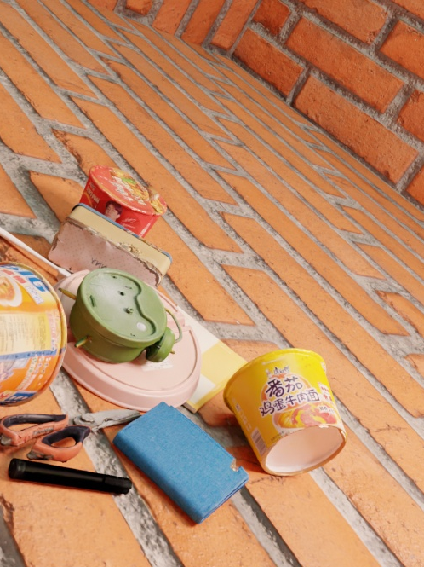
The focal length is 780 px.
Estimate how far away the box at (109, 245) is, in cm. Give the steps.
Edge pixels: (60, 226), (160, 280)
Real span across the view ≈ 16.7 cm
Span in the image = √((160 − 60)² + (280 − 226)²) = 114 px
Depth = focal length × real span / span in the image = 780 × 16.7 / 114 = 114.3 cm
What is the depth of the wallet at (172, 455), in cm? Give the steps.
Edge pixels: (137, 417), (225, 501)
Real span across the view ≈ 13.5 cm
Span in the image = √((225 − 137)² + (501 − 417)²) = 122 px
Depth = focal length × real span / span in the image = 780 × 13.5 / 122 = 86.3 cm
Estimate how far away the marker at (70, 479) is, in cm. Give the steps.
Edge pixels: (8, 468), (132, 486)
Real span across the view ≈ 12.5 cm
Span in the image = √((132 − 8)² + (486 − 468)²) = 125 px
Depth = focal length × real span / span in the image = 780 × 12.5 / 125 = 78.0 cm
